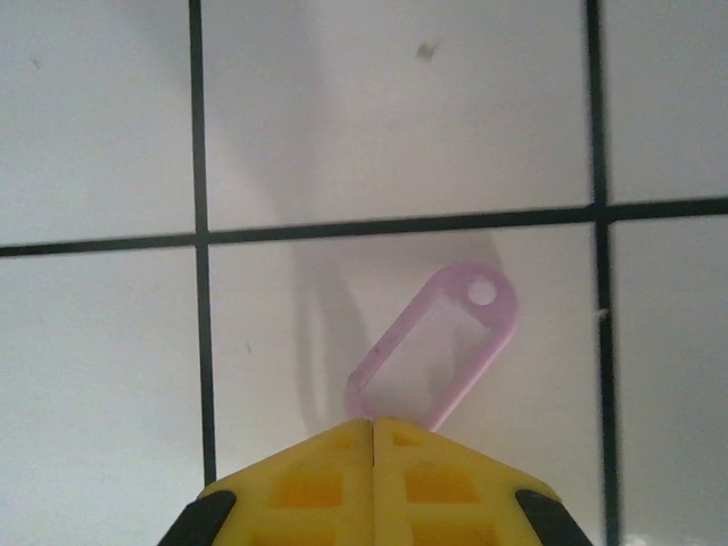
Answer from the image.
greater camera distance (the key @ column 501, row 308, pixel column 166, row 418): Pixel column 166, row 418
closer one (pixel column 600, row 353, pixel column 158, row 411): Pixel column 600, row 353
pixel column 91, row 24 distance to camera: 13 cm
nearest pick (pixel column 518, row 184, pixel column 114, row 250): Pixel column 518, row 184
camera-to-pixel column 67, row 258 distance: 13 cm
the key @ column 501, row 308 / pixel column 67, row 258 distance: 13 cm
